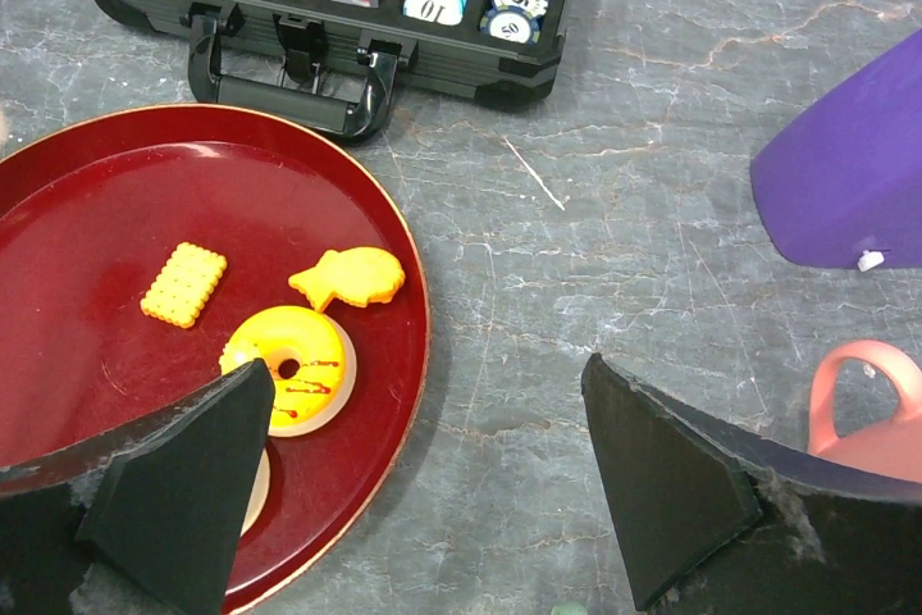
How much further along its pointing direction must the tool tip go to reach the level of the red tray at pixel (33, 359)?
3.5 inches

gripper has to go left to reach the red tray? Write 1 for yes and 0 for no.
1

